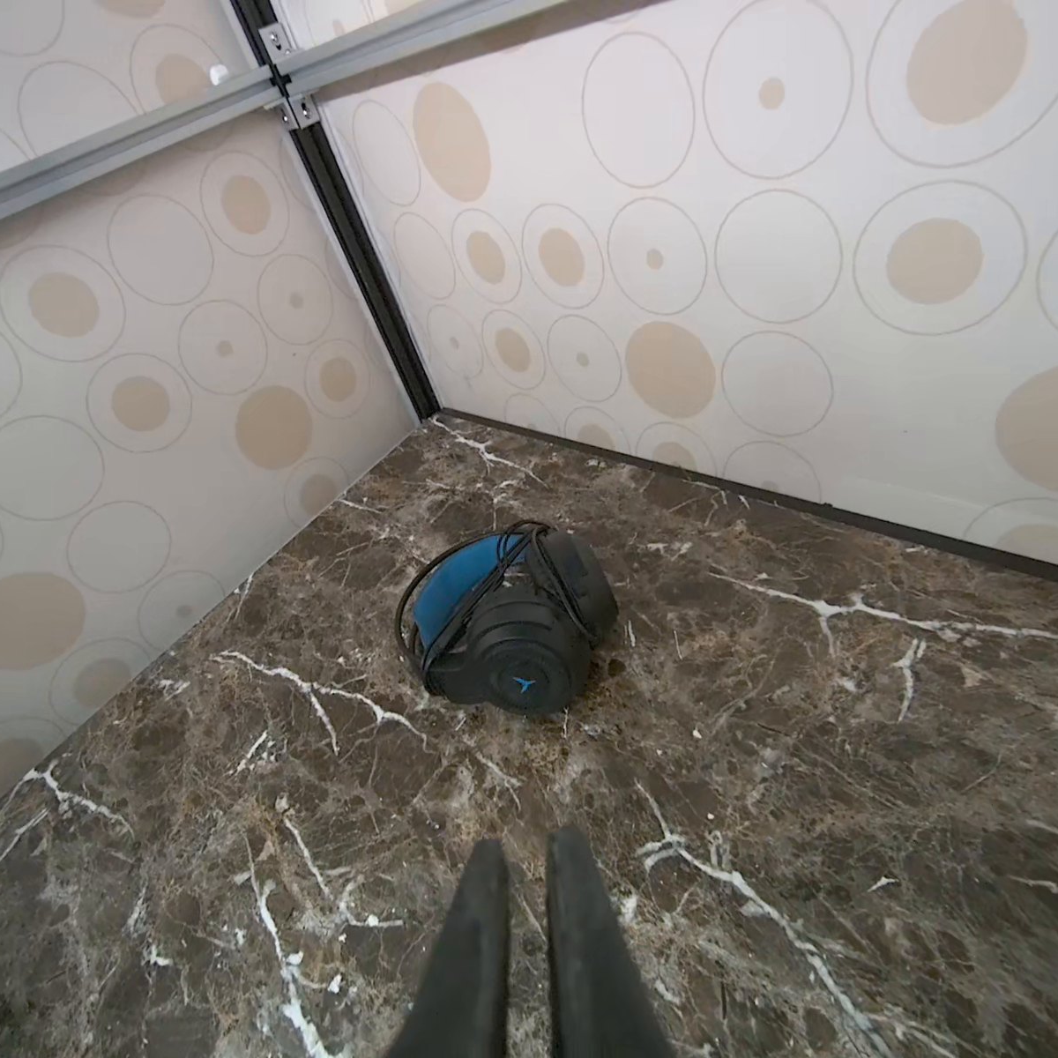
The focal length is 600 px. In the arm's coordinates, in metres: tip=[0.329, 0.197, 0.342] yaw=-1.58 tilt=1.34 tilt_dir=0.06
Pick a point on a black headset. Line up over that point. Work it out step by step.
Black headset: at (509, 631)
Going straight down, the gripper lands: below the image
Gap right in the image ~ -0.075 m
Gap up in the image ~ 0.247 m
Image right, in the arm's axes = (cos(yaw), sin(yaw)) = (cos(-1.58), sin(-1.58)) = (-0.009, -1.000)
Image up, in the arm's axes = (-sin(yaw), cos(yaw)) = (1.000, -0.009)
Move = gap right * image right + gap up * image up = -0.075 * (-0.009, -1.000) + 0.247 * (1.000, -0.009) = (0.248, 0.073) m
Goal = tip + move = (0.329, 0.197) + (0.248, 0.073) = (0.577, 0.270) m
Distance to move = sqrt(0.248**2 + 0.073**2) = 0.259 m
Lined up already (within 0.02 m)? 0.259 >= 0.02, so no
